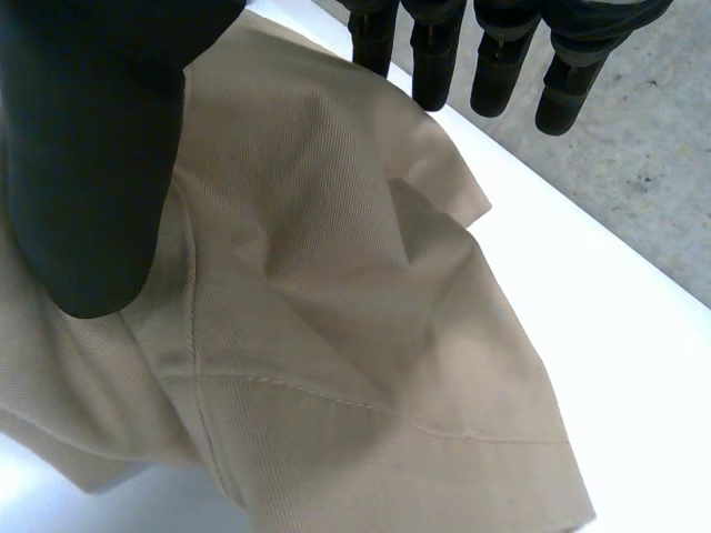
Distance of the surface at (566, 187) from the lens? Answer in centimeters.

About 62cm from the camera.

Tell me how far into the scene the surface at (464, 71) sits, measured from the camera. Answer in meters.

The surface at (464, 71) sits about 0.66m away.

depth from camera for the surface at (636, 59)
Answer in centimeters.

It's about 53cm away.

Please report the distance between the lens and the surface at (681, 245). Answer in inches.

Roughly 22in.

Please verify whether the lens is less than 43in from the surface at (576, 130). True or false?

true

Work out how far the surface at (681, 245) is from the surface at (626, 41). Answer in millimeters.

About 266mm.

